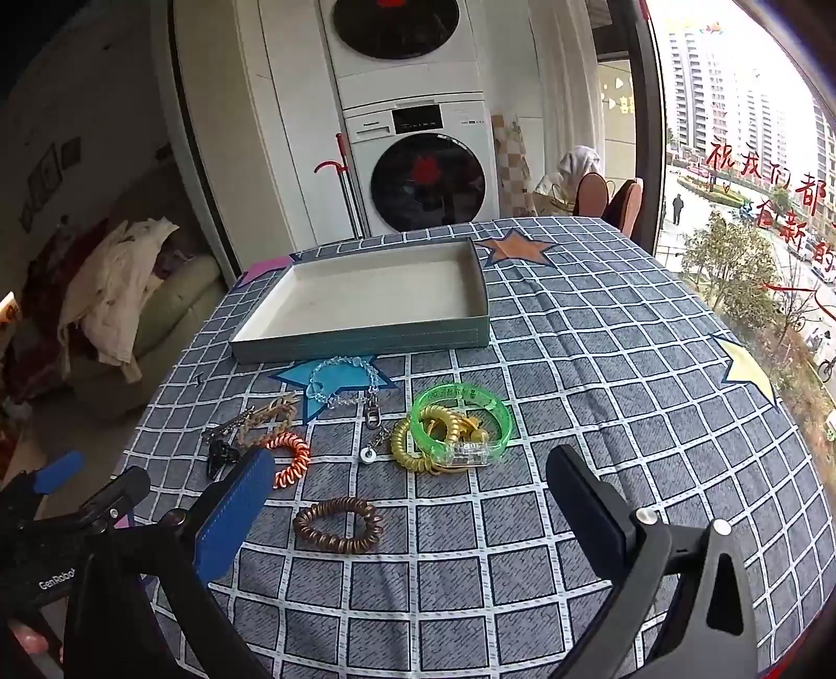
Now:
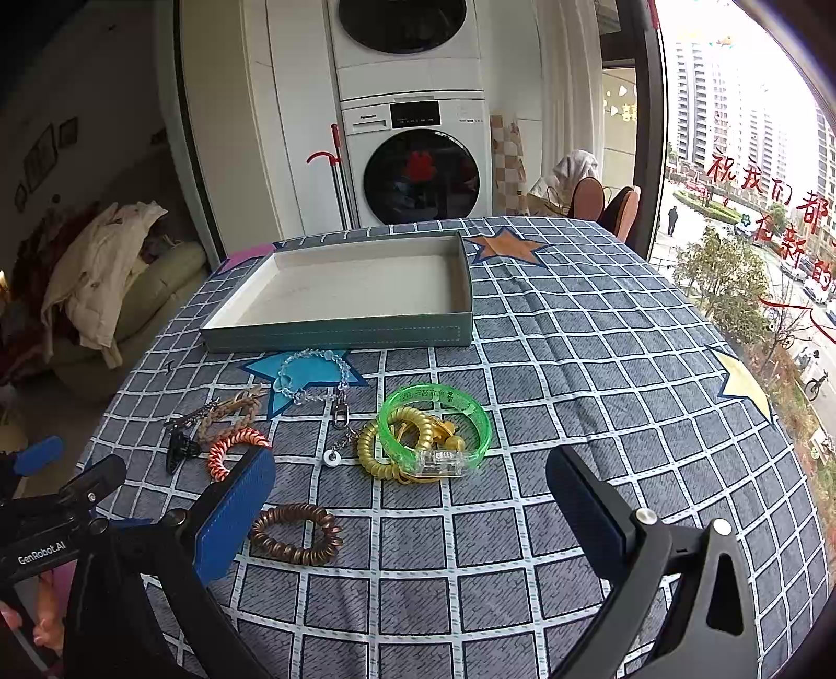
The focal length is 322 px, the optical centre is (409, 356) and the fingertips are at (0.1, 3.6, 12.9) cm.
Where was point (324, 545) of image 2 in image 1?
[367, 533]
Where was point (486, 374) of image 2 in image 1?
[504, 372]
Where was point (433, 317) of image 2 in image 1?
[453, 321]
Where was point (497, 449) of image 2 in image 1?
[517, 439]
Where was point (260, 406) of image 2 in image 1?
[296, 411]
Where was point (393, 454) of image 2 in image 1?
[425, 448]
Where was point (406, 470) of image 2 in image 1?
[438, 462]
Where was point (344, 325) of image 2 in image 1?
[368, 332]
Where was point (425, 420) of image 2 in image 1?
[452, 416]
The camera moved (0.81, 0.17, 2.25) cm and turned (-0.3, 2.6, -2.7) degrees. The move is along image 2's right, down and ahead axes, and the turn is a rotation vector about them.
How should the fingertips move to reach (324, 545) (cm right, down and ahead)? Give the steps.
Same point in image 1: (367, 533)
Lens distortion: too large to triangulate
Depth ≈ 15.6 cm
Right of the camera ≈ -4.8 cm
Down from the camera ≈ 10.7 cm
Offset = (right, down, depth) - fingertips = (-4.8, 10.7, 15.6) - (0.1, 3.6, 12.9) = (-4.9, 7.1, 2.7) cm
Would the fingertips close on that exact spot? no
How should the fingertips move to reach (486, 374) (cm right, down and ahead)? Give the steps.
Same point in image 1: (504, 372)
Lens distortion: small
With the camera's turn undone = (504, 372) rotated by (0.3, -2.6, 2.7) degrees = (487, 374)
Shift in x = 487 - 486 = 1 px, too small to triangulate
Depth ≈ 25.3 cm
Right of the camera ≈ 6.2 cm
Down from the camera ≈ 1.5 cm
Offset = (right, down, depth) - fingertips = (6.2, 1.5, 25.3) - (0.1, 3.6, 12.9) = (6.1, -2.1, 12.4) cm
Would the fingertips close on that exact spot? no
